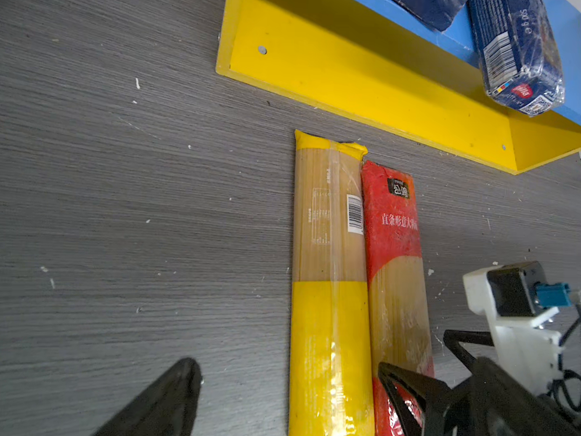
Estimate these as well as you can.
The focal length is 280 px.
- Is point [176, 83] nearer the camera than point [532, 72], or is it the reverse?
- Point [532, 72].
- Depth comparison between point [473, 226] and point [335, 419]: which is farther?
- Point [473, 226].
- From the camera, how far is point [431, 24]?
- Around 209 mm.
- Camera-to-point [80, 59] range?
- Around 266 mm.
